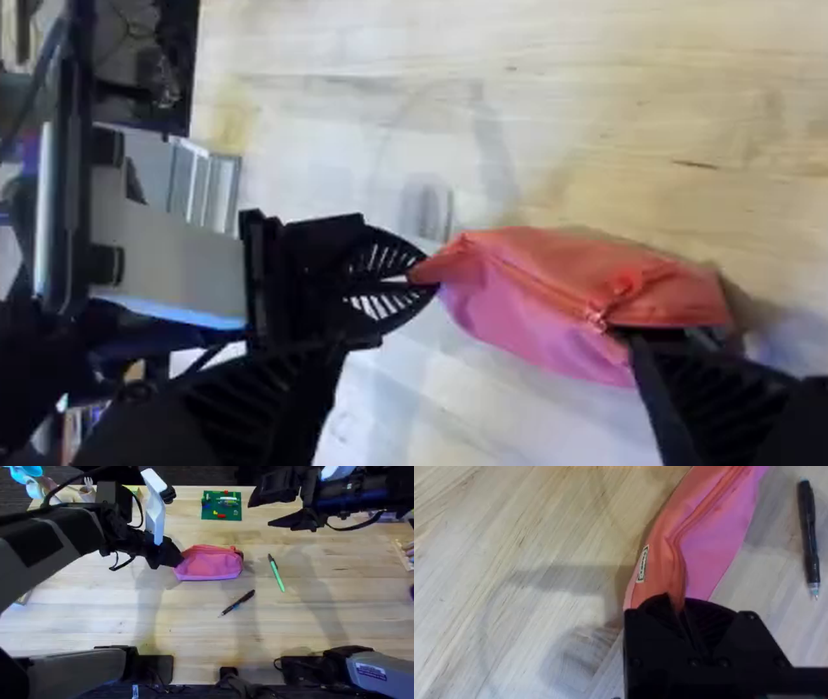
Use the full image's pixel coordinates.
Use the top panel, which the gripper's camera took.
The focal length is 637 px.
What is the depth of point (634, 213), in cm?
41.5
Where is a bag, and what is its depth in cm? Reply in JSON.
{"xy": [571, 303], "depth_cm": 34.5}
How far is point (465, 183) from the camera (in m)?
0.526
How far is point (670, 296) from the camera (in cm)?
33.0
